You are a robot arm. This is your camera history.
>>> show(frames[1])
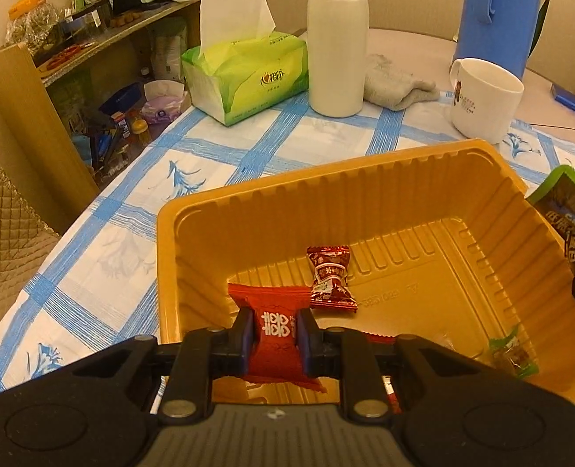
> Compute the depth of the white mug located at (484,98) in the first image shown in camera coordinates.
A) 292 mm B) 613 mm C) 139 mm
A
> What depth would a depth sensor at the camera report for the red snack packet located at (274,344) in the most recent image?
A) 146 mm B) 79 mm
A
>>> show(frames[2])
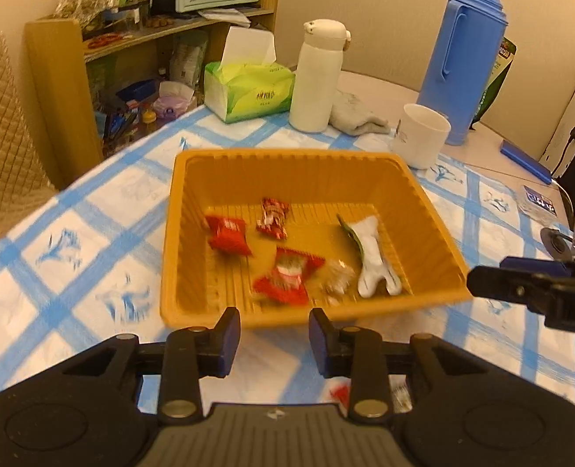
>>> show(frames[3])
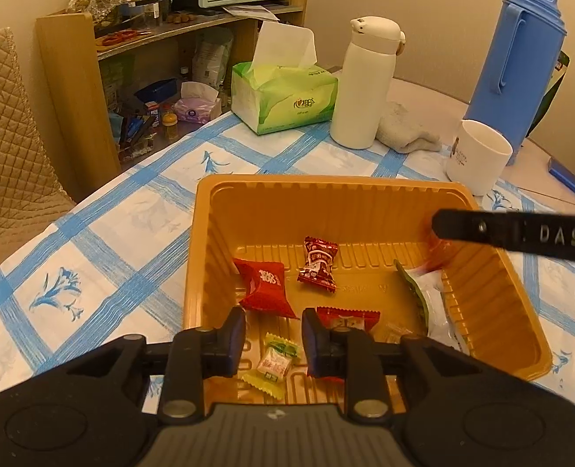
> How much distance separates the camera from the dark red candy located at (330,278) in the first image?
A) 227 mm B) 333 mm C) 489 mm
A
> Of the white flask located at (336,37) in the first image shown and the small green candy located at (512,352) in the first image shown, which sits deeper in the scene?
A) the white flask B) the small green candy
A
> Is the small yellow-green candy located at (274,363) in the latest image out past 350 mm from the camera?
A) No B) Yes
A
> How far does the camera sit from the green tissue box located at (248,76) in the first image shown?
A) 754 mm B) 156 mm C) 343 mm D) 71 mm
C
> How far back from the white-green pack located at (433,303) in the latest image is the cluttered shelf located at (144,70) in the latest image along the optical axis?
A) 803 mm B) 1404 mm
A
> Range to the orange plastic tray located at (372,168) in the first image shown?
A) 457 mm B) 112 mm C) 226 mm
C
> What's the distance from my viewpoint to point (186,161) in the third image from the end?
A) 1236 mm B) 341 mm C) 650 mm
B
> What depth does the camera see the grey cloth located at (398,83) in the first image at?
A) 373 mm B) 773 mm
A
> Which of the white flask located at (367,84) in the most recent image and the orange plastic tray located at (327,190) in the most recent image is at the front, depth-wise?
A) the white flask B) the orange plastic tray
B
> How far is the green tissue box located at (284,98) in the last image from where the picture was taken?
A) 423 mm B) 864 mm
A
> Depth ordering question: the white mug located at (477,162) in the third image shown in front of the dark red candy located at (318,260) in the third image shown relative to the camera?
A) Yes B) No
B
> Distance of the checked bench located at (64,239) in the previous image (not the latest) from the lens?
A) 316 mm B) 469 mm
A
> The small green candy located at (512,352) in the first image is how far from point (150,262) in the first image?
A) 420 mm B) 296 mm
B
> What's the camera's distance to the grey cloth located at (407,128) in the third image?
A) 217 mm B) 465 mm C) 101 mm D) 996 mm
B
